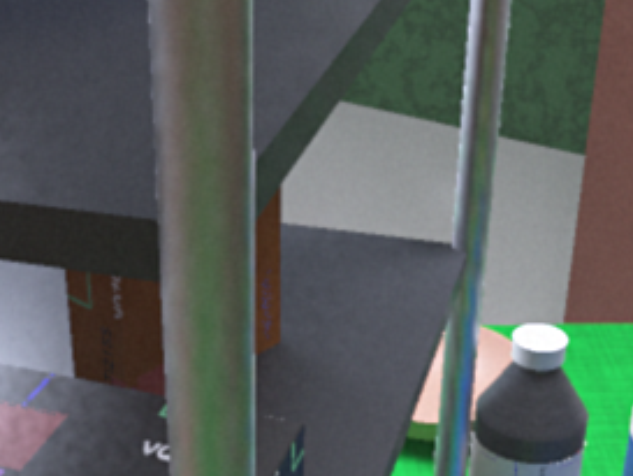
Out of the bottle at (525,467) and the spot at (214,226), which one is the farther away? bottle at (525,467)
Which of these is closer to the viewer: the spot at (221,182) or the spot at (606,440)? spot at (221,182)
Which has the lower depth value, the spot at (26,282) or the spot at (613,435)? spot at (26,282)
